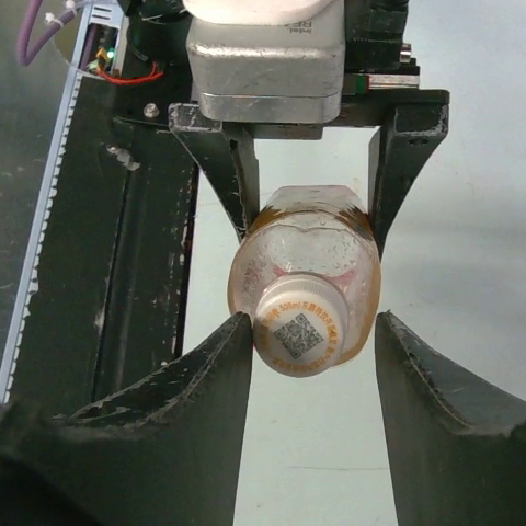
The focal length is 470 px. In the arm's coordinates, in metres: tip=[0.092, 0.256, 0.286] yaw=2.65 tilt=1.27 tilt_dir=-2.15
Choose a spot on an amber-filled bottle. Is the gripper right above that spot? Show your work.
Amber-filled bottle: at (306, 276)
Going straight down, the gripper lands at: (312, 320)
Gap right in the image: about -0.003 m
Gap up in the image: about 0.014 m
Image right, in the arm's axes = (cos(yaw), sin(yaw)) = (cos(2.65), sin(2.65)) = (-0.882, 0.472)
Image up, in the arm's axes = (-sin(yaw), cos(yaw)) = (-0.472, -0.882)
Move = gap right * image right + gap up * image up = -0.003 * (-0.882, 0.472) + 0.014 * (-0.472, -0.882) = (-0.004, -0.014) m
New position = tip + move = (0.092, 0.256) + (-0.004, -0.014) = (0.088, 0.242) m
Distance to move = sqrt((-0.004)^2 + (-0.014)^2) = 0.015 m
Lined up (within 0.02 m)? 0.015 < 0.02, so yes
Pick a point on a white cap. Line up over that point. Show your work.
White cap: at (302, 311)
Going straight down, the gripper lands at: (312, 320)
Gap right in the image: about -0.004 m
Gap up in the image: about 0.001 m
Image right, in the arm's axes = (cos(yaw), sin(yaw)) = (cos(2.65), sin(2.65)) = (-0.882, 0.472)
Image up, in the arm's axes = (-sin(yaw), cos(yaw)) = (-0.472, -0.882)
Move = gap right * image right + gap up * image up = -0.004 * (-0.882, 0.472) + 0.001 * (-0.472, -0.882) = (0.003, -0.003) m
New position = tip + move = (0.092, 0.256) + (0.003, -0.003) = (0.095, 0.253) m
Distance to move = sqrt(0.003^2 + (-0.003)^2) = 0.004 m
Lined up before moving (within 0.02 m)? 0.004 < 0.02, so yes
